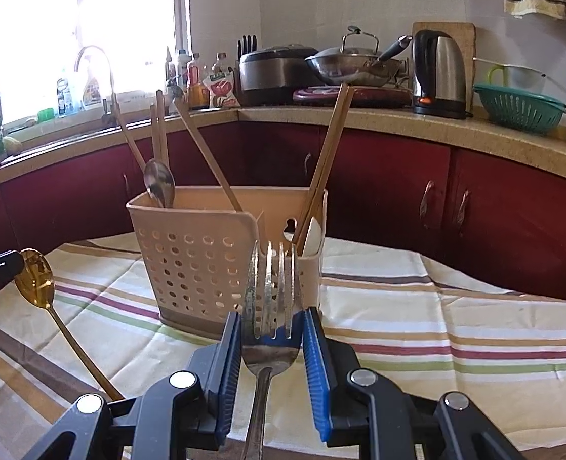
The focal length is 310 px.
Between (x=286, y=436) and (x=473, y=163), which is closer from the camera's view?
(x=286, y=436)

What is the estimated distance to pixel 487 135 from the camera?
1.453 feet

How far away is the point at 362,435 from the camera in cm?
6.0

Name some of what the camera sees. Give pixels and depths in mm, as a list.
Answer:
- counter (432, 121): 533 mm
- gold spoon (36, 280): 190 mm
- beige perforated utensil holder (209, 262): 269 mm
- steel fork (268, 338): 110 mm

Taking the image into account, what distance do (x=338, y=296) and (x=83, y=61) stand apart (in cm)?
143.3

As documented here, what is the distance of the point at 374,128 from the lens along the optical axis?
62.6cm

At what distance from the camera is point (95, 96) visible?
113.4 cm

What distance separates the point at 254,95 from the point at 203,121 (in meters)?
0.274

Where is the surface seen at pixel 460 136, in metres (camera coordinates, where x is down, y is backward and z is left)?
(-0.174, -0.485, -0.328)

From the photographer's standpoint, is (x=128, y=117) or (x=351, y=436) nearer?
(x=351, y=436)

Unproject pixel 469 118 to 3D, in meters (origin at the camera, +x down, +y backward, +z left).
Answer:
(-0.321, -0.727, -0.530)

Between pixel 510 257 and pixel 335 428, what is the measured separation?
0.613 meters

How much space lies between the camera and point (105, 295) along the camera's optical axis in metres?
0.376

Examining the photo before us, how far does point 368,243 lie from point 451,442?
72.2 cm

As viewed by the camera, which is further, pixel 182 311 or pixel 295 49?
pixel 295 49

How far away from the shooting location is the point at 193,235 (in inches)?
10.17

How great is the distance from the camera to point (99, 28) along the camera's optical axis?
107.2 centimetres

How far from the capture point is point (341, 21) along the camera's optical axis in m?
1.157
